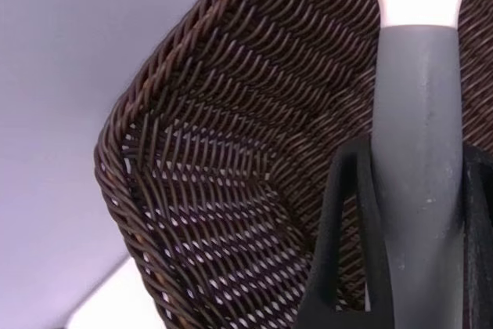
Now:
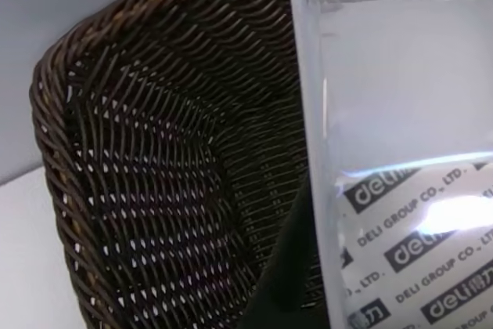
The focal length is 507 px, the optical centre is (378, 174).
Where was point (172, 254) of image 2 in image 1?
[254, 286]
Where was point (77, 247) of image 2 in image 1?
[165, 297]
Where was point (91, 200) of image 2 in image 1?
[167, 253]
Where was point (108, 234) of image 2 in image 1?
[189, 279]
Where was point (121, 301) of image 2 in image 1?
out of view
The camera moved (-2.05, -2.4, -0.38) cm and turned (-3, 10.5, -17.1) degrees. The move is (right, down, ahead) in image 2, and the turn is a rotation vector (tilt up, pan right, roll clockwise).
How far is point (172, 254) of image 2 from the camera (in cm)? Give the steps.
In image 1: (254, 286)
Lens distortion: small
With the camera's turn undone = (254, 286) rotated by (3, -10.5, 17.1) degrees = (127, 208)
Disparity in y = 208 - 254 = -46 px
Pixels from centre = 208 - 174 = 34 px
Depth = (focal length * move down - pixels from centre * move ahead) / disparity = (507 * (-2.4) - 34 * (-0.38)) / (-46) = (-1216.8 - (-12.92)) / (-46) = -1203.88 / (-46) = 26.2 cm
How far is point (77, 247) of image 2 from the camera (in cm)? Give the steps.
In image 1: (165, 297)
Lens distortion: small
With the camera's turn undone = (165, 297) rotated by (3, -10.5, 17.1) degrees = (22, 192)
Disparity in x = 22 - 77 = -55 px
Pixels from centre = 22 - 378 = -356 px
Depth = (focal length * move right - pixels from centre * move ahead) / disparity = (507 * (-2.05) - (-356) * (-0.38)) / (-55) = (-1039.35 - 135.28) / (-55) = -1174.63 / (-55) = 21.4 cm
